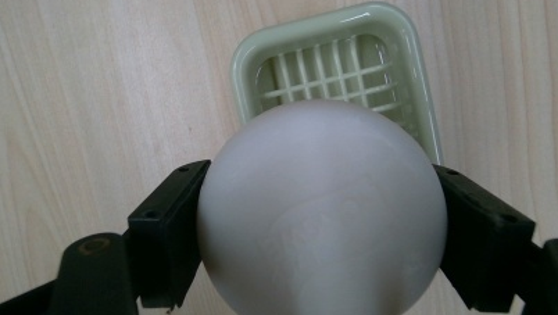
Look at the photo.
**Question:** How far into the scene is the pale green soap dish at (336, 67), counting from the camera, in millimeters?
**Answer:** 147 mm or so.

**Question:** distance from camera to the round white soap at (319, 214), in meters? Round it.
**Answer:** Approximately 0.06 m.

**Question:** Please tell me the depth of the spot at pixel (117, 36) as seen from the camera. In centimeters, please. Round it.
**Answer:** Somewhere near 16 cm.

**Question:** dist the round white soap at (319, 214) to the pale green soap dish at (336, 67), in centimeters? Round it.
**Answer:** About 10 cm apart.

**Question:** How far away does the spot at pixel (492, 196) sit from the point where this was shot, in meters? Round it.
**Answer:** The camera is 0.07 m from the spot at pixel (492, 196).

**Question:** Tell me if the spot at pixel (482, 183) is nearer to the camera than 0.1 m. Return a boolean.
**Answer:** false

